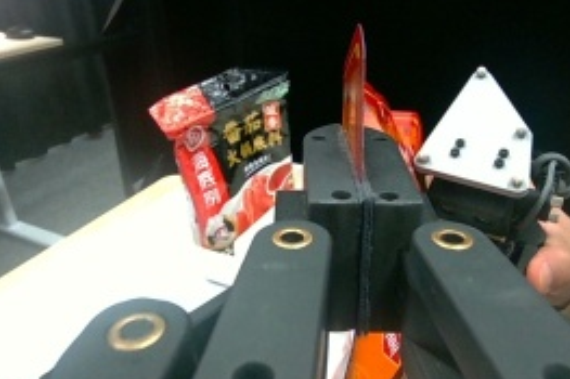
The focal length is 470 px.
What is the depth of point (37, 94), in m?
2.28
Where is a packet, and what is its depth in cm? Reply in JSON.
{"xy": [222, 118], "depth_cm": 45.7}
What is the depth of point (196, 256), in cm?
56.0
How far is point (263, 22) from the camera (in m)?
1.17
